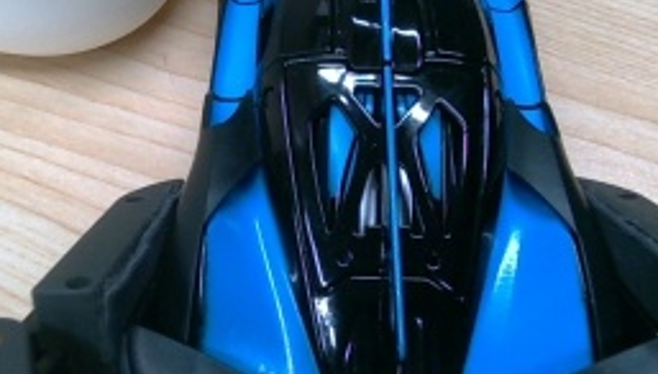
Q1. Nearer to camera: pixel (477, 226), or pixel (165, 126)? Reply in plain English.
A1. Pixel (477, 226).

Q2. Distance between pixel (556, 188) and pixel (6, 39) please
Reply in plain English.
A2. Looks like 4.6 inches.

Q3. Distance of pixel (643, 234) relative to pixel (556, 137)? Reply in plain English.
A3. Approximately 0.7 inches.

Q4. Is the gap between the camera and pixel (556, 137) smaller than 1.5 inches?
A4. nope

